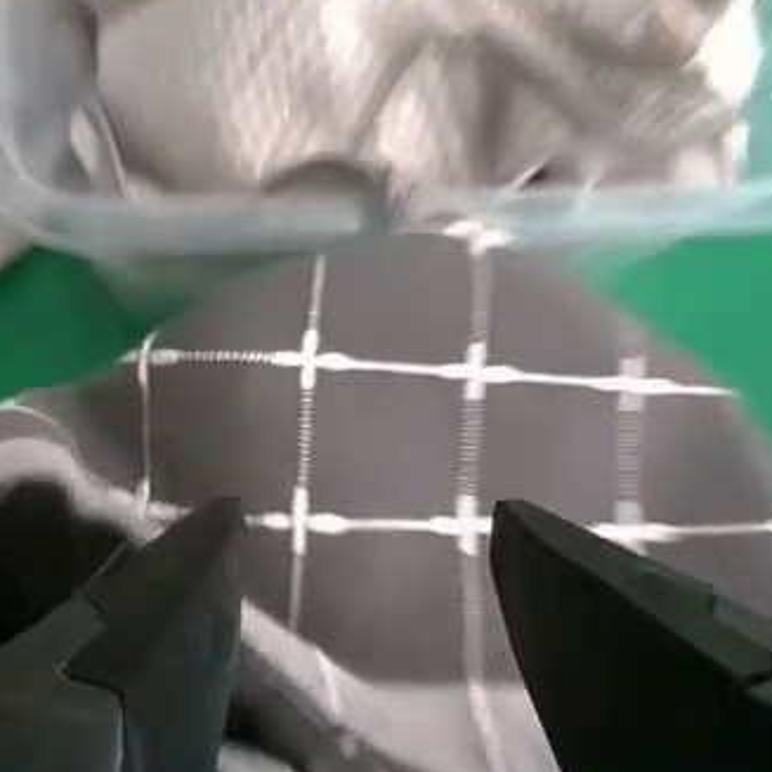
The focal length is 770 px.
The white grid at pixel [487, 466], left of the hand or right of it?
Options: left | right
right

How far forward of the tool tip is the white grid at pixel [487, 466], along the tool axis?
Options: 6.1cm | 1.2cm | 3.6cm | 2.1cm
6.1cm

